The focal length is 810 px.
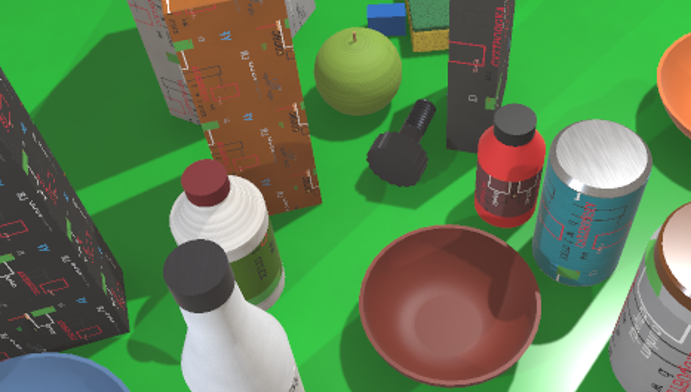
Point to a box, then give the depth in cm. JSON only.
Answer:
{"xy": [481, 24], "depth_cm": 57.2}

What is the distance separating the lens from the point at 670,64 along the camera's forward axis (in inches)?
27.03

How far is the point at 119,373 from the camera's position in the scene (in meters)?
0.596

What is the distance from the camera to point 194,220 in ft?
1.753

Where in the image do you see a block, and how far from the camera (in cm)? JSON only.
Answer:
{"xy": [387, 18], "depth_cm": 76.6}

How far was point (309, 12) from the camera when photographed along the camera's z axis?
80.5 centimetres

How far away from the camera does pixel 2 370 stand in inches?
22.08

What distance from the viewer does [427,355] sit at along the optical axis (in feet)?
1.897

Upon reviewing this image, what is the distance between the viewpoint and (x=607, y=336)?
0.580 m

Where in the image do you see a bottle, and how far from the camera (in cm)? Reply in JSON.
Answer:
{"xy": [240, 367], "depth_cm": 41.4}

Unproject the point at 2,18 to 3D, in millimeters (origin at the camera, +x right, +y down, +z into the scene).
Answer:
(-358, -185, 848)

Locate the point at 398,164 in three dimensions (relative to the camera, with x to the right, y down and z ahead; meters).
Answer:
(0.043, -0.026, 0.650)

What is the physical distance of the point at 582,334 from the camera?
1.909 ft
